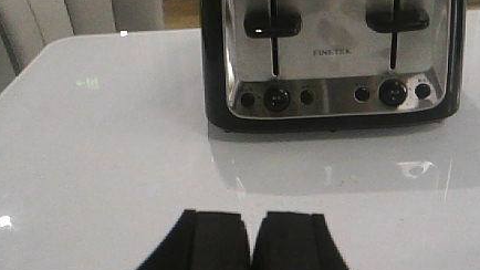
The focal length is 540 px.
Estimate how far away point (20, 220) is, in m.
0.474
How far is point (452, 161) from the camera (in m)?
0.513
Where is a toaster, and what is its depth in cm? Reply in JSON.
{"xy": [333, 22], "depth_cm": 51.5}
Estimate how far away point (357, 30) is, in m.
0.518
